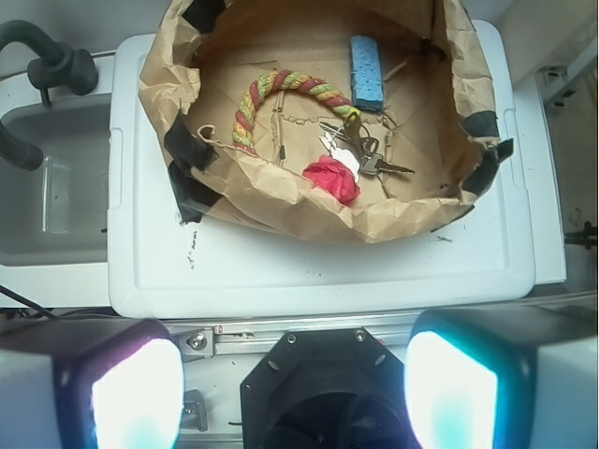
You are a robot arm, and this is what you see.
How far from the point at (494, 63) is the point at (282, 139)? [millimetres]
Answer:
About 232 mm.
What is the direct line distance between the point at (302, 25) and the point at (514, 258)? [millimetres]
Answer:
I'd say 302 mm.
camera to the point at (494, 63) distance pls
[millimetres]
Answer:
It's roughly 293 mm from the lens.
